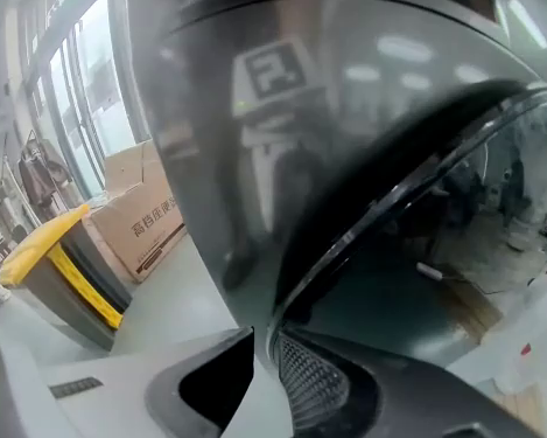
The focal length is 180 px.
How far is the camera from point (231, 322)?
2.149 feet

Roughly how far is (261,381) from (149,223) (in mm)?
1056

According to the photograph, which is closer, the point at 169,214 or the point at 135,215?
the point at 135,215

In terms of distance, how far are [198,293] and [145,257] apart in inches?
18.31

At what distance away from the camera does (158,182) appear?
41.14 inches

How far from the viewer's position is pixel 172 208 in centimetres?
116.9

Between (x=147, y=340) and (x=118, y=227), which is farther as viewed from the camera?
(x=118, y=227)

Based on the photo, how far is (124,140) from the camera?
4.596 ft

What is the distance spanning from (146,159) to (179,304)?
35.08 inches

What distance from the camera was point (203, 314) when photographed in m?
0.694

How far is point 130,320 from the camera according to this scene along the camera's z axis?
0.662 metres

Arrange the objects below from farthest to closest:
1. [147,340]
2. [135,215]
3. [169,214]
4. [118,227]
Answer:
[169,214] → [135,215] → [118,227] → [147,340]

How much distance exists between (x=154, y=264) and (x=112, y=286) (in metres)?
0.340

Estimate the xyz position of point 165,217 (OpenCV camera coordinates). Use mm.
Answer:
(-742, -24, 1105)

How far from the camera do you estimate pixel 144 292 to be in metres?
0.821

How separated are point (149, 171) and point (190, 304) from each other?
849 millimetres

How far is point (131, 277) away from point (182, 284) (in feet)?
1.180

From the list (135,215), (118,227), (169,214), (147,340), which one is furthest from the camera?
(169,214)

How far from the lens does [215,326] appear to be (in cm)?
64.3

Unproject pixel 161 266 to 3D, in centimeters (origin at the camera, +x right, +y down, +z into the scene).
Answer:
(-72.9, 29.4, 100.1)

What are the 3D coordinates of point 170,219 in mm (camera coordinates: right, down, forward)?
(-728, -15, 1157)

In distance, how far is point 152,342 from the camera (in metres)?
0.570
